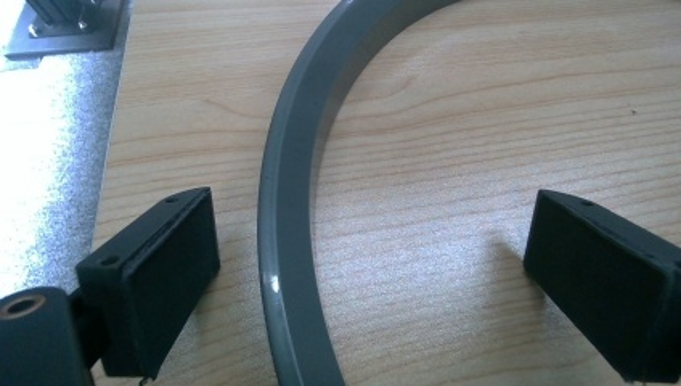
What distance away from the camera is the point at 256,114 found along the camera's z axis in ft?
0.406

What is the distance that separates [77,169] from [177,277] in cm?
97.0

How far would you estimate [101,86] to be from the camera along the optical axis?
952 millimetres

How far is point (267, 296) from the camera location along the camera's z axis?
7.2 cm

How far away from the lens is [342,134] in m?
0.119

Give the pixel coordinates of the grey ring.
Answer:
(281, 242)

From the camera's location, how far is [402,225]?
10.5 centimetres

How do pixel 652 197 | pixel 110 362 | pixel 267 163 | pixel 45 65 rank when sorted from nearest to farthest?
1. pixel 110 362
2. pixel 267 163
3. pixel 652 197
4. pixel 45 65

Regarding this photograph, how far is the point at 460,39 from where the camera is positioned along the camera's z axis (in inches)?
5.53

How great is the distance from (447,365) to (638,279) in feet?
0.156

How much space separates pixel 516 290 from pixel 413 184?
4.2cm

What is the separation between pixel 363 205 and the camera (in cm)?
10.8

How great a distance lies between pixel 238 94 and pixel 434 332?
0.103 meters

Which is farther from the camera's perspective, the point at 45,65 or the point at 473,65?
the point at 45,65

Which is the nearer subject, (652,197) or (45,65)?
(652,197)

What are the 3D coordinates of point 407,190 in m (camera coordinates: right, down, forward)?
(0.021, -0.001, 0.110)

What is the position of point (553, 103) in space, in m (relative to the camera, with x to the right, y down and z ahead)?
(0.078, -0.033, 0.126)

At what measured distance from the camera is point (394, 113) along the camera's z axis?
12.4 cm
